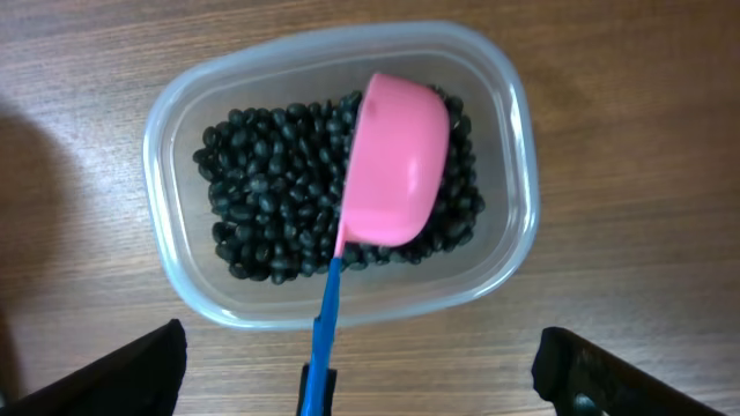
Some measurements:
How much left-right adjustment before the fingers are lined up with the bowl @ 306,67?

Left by 1.0 inches

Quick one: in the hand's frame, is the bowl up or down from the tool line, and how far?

Up by 2.3 inches

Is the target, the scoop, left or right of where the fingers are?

Right

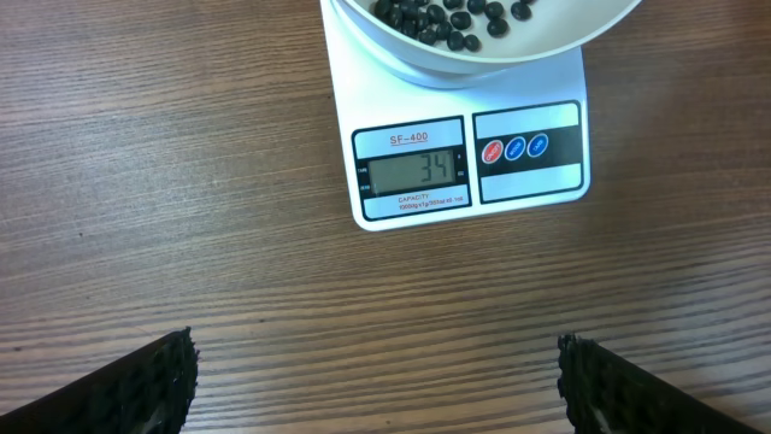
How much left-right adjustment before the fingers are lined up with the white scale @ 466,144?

Right by 1.9 inches

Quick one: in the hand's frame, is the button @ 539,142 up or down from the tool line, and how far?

Up by 0.3 inches

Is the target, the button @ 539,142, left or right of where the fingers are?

Right

